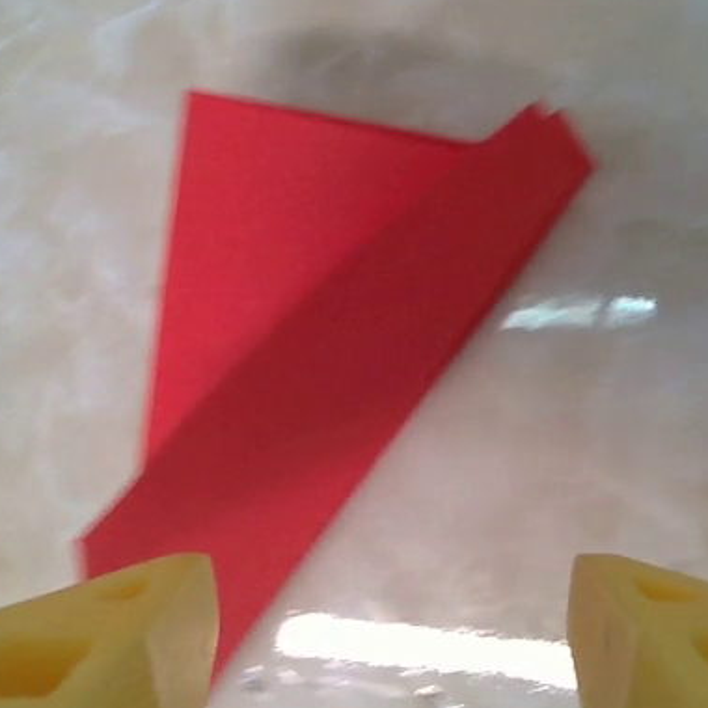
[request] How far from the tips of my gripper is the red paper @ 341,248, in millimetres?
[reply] 62 millimetres.
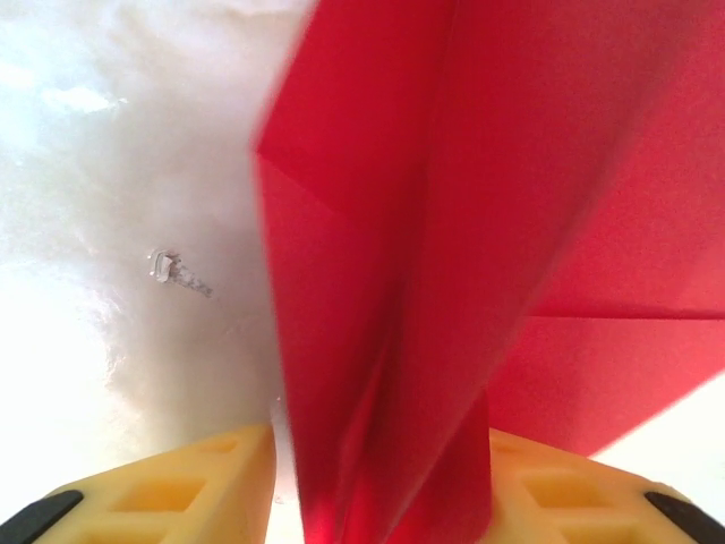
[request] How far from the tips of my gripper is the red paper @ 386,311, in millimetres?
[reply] 28 millimetres.
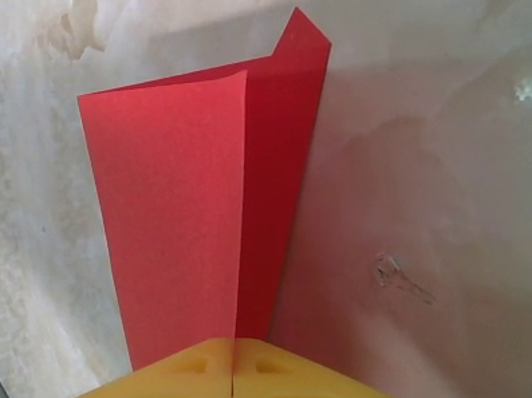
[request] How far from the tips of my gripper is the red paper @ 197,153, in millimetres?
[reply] 45 millimetres.
